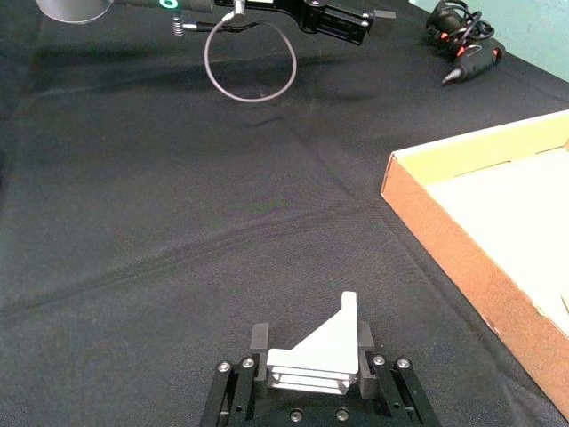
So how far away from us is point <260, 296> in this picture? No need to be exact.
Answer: ~0.21 metres
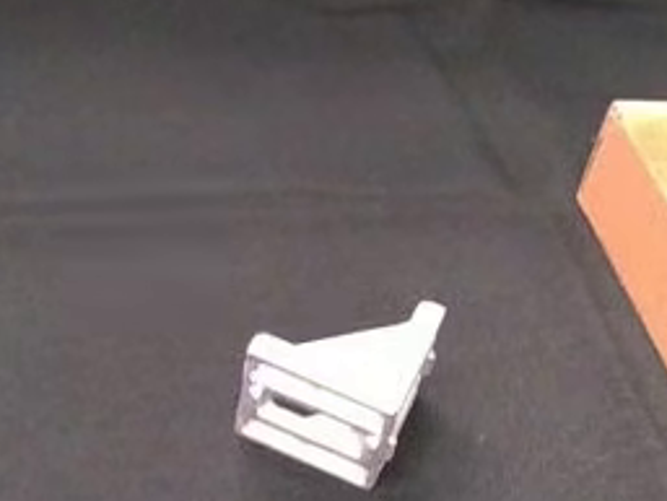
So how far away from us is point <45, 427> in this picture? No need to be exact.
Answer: ~0.26 metres
